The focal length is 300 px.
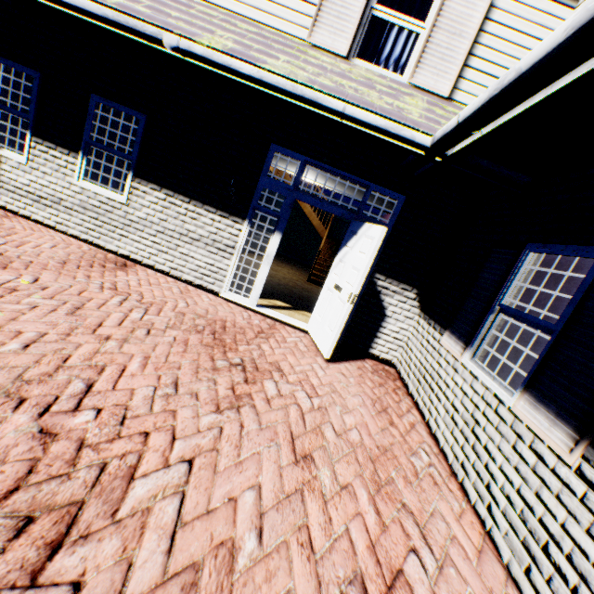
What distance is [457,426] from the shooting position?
11.2 ft

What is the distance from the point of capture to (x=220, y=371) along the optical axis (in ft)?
11.2

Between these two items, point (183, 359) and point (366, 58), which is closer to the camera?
point (183, 359)

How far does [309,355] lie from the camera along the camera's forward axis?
4.93 metres

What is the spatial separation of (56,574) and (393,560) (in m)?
1.97

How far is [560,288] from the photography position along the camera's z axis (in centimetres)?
530

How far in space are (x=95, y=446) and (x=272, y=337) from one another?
3.21 meters

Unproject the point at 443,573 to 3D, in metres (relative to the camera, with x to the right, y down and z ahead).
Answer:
(1.04, 1.96, 2.11)

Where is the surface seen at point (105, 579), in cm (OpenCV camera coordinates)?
(-89, 132, 139)

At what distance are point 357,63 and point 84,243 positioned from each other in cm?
593

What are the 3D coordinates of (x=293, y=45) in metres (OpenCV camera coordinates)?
(-0.05, -3.92, 4.62)

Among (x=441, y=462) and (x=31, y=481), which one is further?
(x=441, y=462)

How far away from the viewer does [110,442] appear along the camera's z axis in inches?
80.7

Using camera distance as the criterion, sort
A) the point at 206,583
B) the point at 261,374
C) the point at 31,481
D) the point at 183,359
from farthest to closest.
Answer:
the point at 261,374 → the point at 183,359 → the point at 31,481 → the point at 206,583

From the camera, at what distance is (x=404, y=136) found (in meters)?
3.72

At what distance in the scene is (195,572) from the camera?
155 centimetres

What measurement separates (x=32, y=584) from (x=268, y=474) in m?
1.39

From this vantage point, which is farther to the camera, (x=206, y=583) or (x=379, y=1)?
(x=379, y=1)

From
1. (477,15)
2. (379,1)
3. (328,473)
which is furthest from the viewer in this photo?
(379,1)

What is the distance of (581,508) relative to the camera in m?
1.97

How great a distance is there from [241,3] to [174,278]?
15.7 ft

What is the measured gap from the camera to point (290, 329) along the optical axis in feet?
18.9

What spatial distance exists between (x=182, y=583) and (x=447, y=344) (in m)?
3.93
